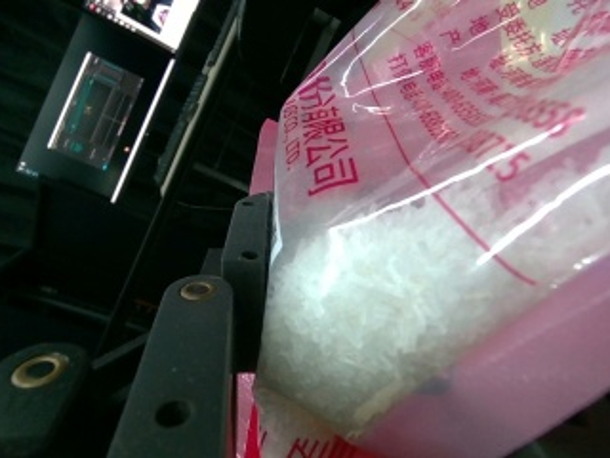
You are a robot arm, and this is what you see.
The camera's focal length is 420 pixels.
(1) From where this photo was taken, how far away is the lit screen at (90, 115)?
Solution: About 1.40 m
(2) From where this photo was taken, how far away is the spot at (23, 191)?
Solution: About 1.68 m
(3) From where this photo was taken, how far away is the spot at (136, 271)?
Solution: About 1.09 m
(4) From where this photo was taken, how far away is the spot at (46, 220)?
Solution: About 1.52 m
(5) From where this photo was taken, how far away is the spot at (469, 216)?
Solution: About 0.06 m
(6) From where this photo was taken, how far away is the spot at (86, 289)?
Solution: About 1.60 m
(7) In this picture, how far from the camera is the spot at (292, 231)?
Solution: About 0.08 m
